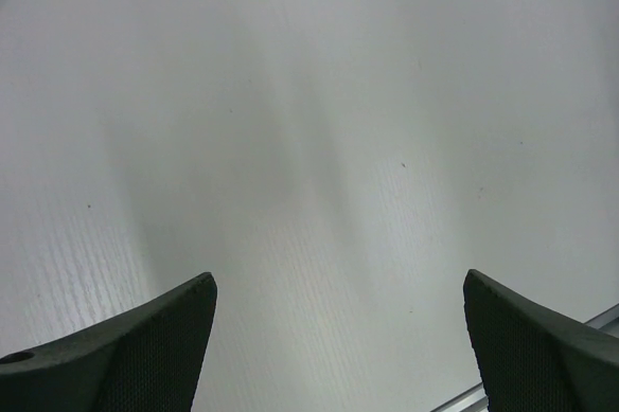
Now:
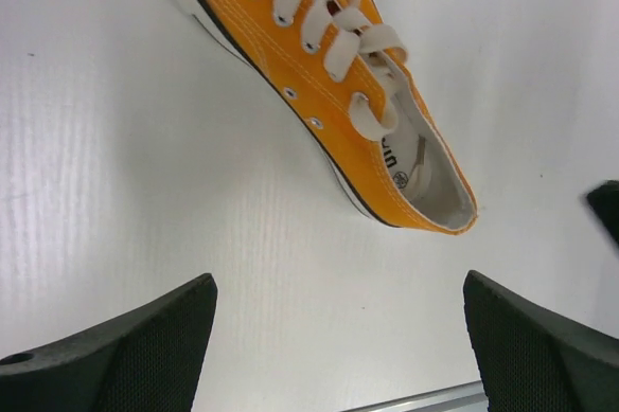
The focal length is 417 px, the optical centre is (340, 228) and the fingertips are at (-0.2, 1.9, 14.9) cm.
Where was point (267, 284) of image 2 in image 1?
[320, 318]
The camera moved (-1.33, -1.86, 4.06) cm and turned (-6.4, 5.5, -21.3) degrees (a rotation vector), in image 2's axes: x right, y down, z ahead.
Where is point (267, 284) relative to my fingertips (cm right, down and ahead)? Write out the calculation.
Same point in image 1: (320, 318)
Lens distortion: small
With the camera's turn undone = (320, 318) rotated by (6.4, -5.5, 21.3) degrees = (258, 251)
Disparity in y = 251 − 284 = -33 px
Pixels from centre = 251 − 228 = 23 px
Depth = (focal length × move down − pixels from centre × move ahead) / disparity = (417 × (-1.86) − 23 × 4.06) / (-33) = (-775.62 − 93.38) / (-33) = -869 / (-33) = 26.3 cm
Right of the camera = (x − centre x) × depth / focal length = (267 − 340) × 26.3 / 417 = -4.6 cm
Down from the camera = (y − centre y) × depth / focal length = (284 − 228) × 26.3 / 417 = 3.5 cm
Offset = (right, down, depth) − fingertips = (-4.6, 3.5, 26.3) − (-0.2, 1.9, 14.9) = (-4.4, 1.6, 11.4) cm
Would closing now pinch that exact spot? no
